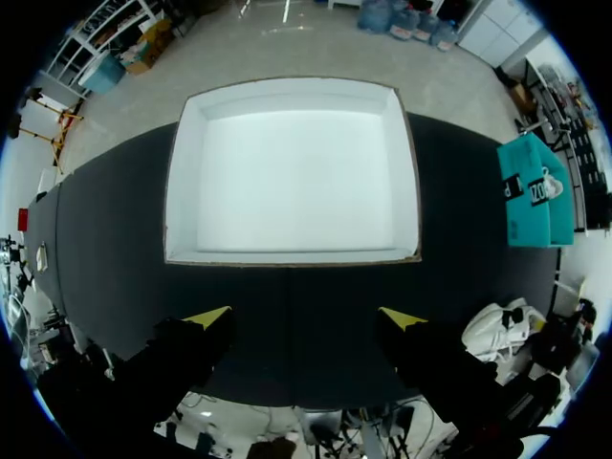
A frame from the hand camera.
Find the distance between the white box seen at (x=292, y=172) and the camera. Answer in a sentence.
The camera is separated from the white box seen at (x=292, y=172) by 35.1 cm.
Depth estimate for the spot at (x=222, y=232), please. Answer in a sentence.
The depth of the spot at (x=222, y=232) is 35.2 cm.
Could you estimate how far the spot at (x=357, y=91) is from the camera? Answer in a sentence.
The estimated depth of the spot at (x=357, y=91) from the camera is 28.2 cm.
